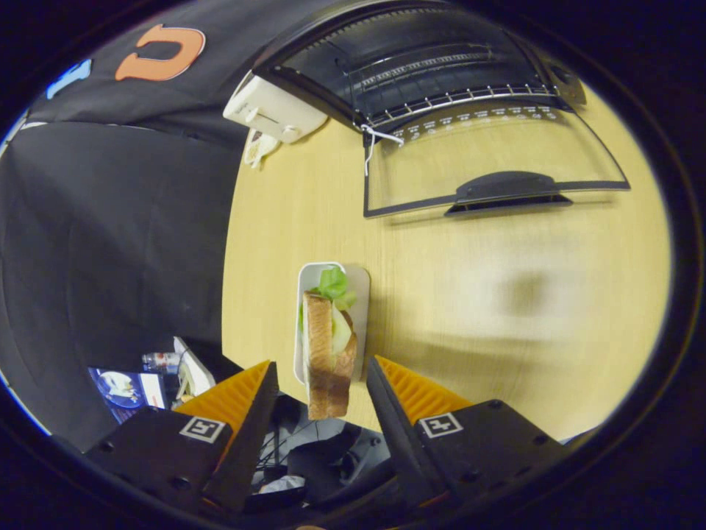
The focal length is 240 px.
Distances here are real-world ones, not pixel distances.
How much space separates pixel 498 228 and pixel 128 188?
0.909m

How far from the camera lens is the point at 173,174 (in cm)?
57.3

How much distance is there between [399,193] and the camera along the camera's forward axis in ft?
0.754

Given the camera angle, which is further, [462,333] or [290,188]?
[290,188]

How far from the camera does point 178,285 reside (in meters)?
0.657

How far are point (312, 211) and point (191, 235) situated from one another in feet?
1.958

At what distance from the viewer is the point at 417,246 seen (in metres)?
0.213

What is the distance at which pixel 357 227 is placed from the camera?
0.844ft

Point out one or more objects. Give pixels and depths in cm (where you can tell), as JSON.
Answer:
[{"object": "sandwich", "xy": [326, 352]}, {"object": "raised handle", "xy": [506, 188], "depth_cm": 14.2}, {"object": "small white tray", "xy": [359, 294]}, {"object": "counter", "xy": [506, 294], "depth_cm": 15.8}, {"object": "toaster oven", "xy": [410, 66]}]

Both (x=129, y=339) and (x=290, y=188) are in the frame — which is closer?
(x=290, y=188)

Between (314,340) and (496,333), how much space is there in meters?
0.137

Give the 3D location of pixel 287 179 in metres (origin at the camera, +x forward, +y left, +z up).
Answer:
(0.358, 0.101, 0.161)

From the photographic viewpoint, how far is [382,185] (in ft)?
0.801

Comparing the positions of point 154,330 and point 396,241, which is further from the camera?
point 154,330

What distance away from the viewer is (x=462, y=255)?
0.186 m

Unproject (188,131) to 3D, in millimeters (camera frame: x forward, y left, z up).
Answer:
(537, 518, 525)

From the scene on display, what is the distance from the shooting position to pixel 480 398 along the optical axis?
14.4cm

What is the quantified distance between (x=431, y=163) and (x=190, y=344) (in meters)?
0.954
